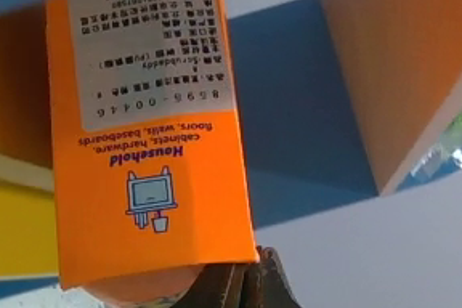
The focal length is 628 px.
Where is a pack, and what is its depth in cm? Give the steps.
Location: (146, 132)
Edge pixels: (52, 141), (237, 120)
Size in pixels = sqrt((237 - 52)^2 + (141 - 120)^2) = 186 px
Physical size: about 3.9 cm
Depth = focal length * physical size / size in pixels = 628 * 3.9 / 186 = 13.2 cm
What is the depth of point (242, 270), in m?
0.124
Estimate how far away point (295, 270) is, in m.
0.928
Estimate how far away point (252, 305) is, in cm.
10.6
